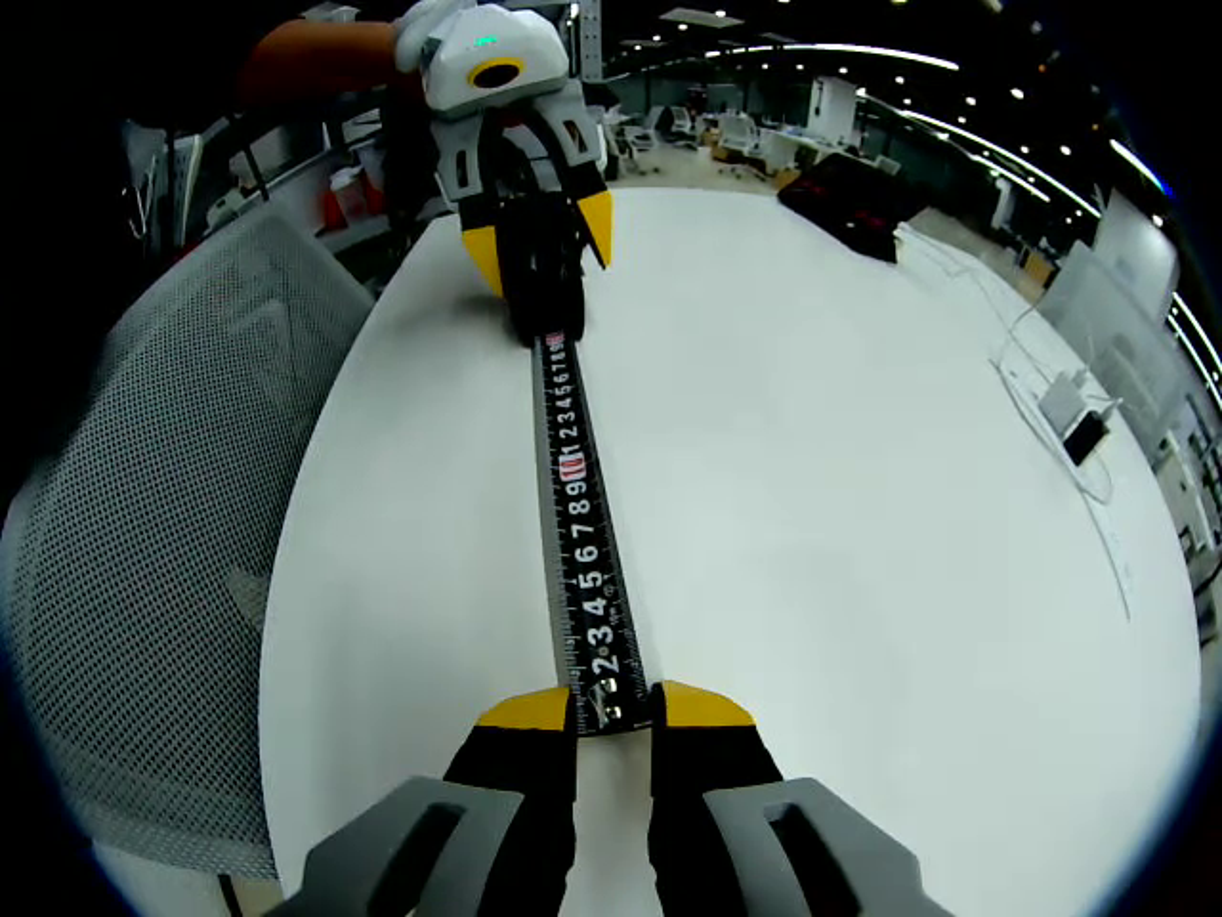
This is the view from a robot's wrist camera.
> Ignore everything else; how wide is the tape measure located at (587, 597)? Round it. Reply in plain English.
1 inch or so.
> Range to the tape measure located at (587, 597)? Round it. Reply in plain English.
Around 5 inches.
